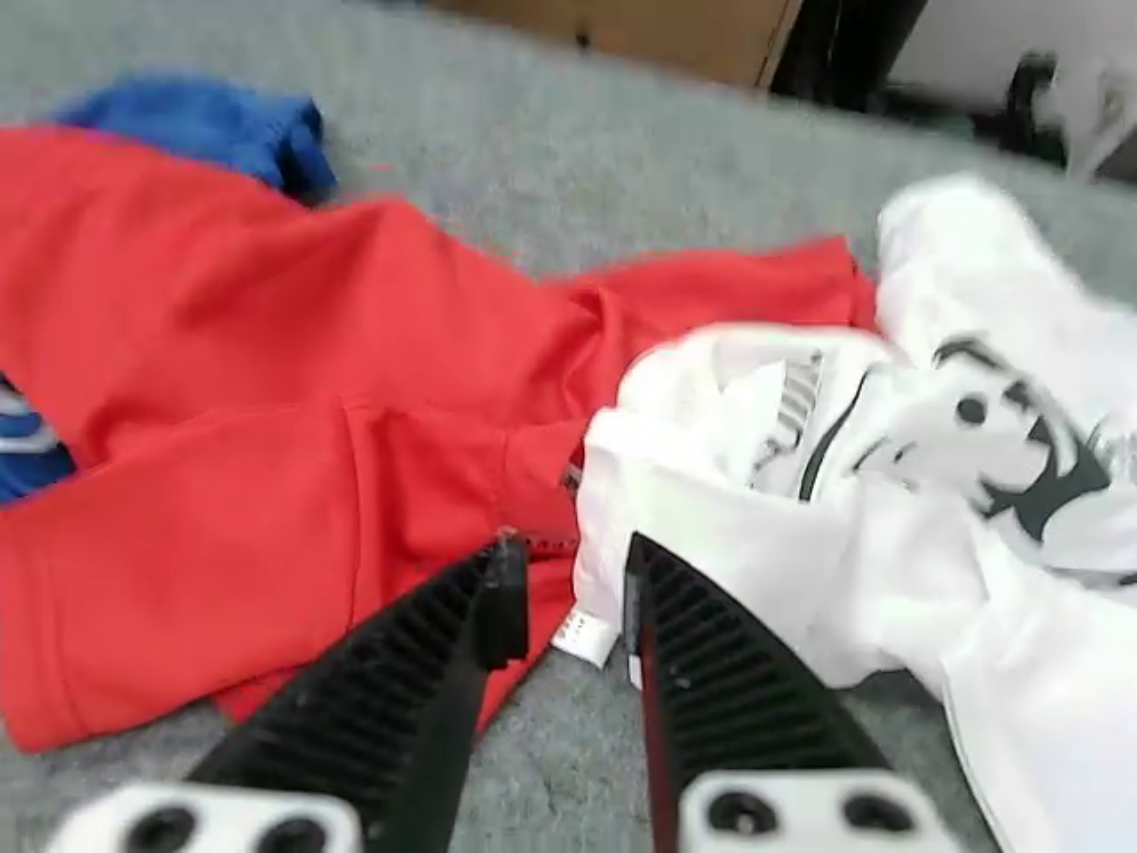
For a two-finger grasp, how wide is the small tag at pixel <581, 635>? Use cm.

That'd be about 1.6 centimeters.

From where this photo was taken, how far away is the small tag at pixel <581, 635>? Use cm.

About 24.1 centimeters.

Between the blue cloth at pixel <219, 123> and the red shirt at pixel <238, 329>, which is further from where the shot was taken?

It's the blue cloth.

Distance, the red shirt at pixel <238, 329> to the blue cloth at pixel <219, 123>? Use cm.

They're about 11.5 centimeters apart.

